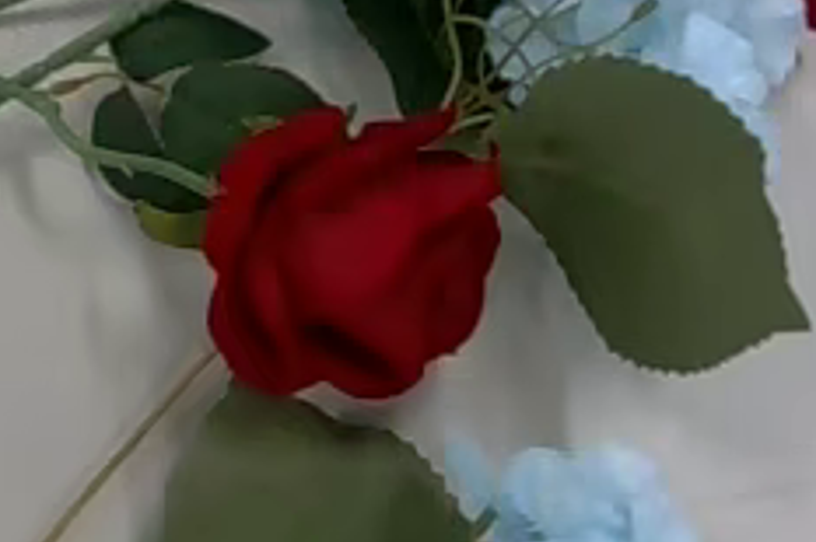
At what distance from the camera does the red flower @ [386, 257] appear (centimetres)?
35.1
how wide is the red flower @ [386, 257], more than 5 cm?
yes
